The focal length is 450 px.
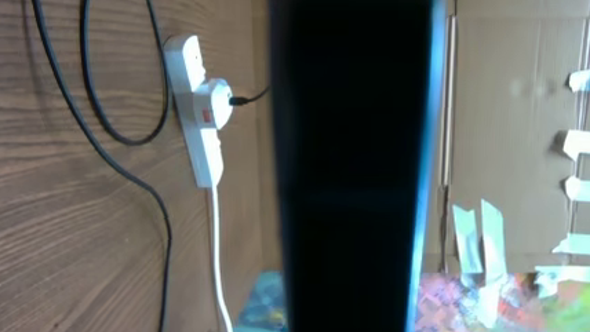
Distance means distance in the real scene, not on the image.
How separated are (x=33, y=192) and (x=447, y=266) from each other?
38.07 inches

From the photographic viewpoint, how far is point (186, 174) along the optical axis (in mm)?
605

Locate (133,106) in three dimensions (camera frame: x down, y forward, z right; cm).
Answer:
(-5.8, 46.5, -15.7)

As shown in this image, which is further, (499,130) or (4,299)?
(499,130)

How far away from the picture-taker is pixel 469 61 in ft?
3.207

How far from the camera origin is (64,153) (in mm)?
359

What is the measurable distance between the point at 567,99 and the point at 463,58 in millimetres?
260

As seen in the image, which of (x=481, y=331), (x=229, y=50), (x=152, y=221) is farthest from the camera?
(x=481, y=331)

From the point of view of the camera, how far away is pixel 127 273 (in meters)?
0.451

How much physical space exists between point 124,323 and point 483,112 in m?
0.858

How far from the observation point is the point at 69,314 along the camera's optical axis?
362 millimetres

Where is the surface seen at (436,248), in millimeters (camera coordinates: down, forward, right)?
(206, 1075, 352)

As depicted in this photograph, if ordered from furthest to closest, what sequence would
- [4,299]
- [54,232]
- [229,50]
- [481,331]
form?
[481,331], [229,50], [54,232], [4,299]

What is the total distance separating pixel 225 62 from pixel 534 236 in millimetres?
826

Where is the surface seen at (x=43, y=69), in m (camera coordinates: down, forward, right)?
(-0.067, 0.339, -0.175)

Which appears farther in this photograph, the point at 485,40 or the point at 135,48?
the point at 485,40

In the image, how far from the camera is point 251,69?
38.66 inches

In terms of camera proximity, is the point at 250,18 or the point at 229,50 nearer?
the point at 229,50

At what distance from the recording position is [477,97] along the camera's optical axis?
0.991 m

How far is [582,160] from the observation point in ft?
3.236

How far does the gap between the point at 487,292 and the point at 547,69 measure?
56.3 cm

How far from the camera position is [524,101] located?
3.205 ft

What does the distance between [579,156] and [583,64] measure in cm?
21.4
